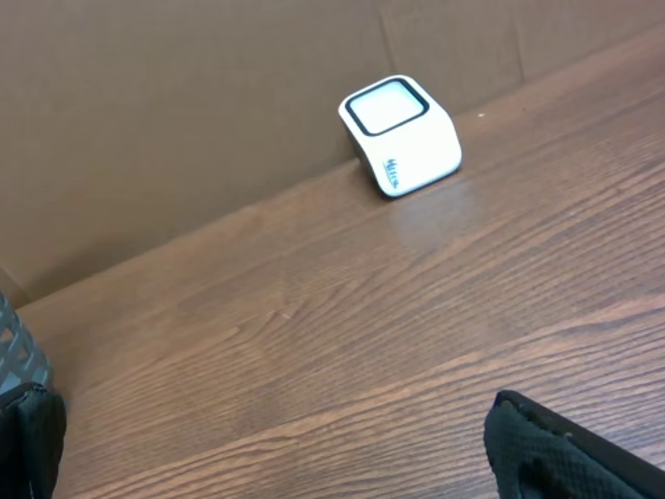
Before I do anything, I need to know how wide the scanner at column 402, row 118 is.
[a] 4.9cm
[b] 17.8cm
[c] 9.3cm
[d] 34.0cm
c
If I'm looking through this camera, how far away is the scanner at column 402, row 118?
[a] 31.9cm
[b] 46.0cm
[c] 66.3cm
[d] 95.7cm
b
